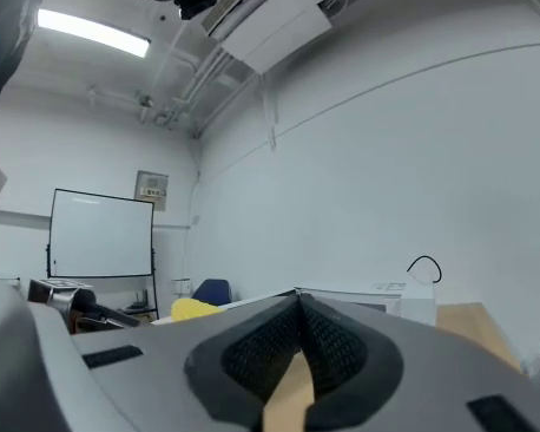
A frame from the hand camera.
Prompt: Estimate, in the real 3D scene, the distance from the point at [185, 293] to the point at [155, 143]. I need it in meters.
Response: 2.04m

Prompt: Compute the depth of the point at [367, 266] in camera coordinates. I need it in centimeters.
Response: 85cm

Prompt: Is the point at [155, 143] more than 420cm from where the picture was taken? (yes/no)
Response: no

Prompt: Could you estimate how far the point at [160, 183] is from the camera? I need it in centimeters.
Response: 225cm

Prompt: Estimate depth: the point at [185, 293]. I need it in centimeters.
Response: 226cm

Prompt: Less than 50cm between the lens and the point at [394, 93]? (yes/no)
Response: no

